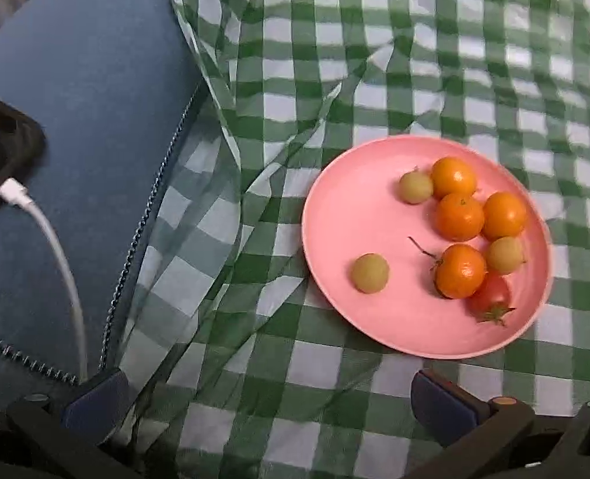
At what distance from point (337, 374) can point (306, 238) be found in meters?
0.097

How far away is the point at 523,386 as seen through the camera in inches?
10.51

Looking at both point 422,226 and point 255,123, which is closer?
point 422,226

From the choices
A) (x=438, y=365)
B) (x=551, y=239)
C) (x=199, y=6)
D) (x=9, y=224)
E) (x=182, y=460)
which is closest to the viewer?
(x=9, y=224)

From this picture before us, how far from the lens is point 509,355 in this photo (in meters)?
0.281

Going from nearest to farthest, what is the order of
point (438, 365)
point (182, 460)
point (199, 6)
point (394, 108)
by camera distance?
point (182, 460) → point (438, 365) → point (199, 6) → point (394, 108)

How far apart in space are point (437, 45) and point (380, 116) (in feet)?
0.507

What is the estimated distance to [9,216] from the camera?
0.192 m

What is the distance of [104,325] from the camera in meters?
0.262

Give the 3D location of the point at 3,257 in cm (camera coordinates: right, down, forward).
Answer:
(-15.0, 0.7, 18.7)

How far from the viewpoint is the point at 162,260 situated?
0.296m

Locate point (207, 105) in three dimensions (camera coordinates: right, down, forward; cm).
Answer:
(-8.2, -12.9, 39.5)

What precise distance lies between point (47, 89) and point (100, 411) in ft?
0.746

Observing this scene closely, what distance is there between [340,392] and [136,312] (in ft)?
0.477

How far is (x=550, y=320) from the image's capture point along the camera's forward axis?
291 mm

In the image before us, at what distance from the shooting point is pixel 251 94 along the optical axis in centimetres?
41.8

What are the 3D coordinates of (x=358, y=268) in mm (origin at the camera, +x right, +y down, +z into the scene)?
(45, 20, 304)

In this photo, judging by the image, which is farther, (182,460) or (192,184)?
(192,184)

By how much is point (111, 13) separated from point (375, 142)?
0.808 ft

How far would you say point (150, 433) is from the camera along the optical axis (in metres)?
0.254

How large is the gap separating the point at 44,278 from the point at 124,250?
90 millimetres

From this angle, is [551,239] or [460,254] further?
[551,239]

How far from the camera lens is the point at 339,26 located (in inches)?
18.35
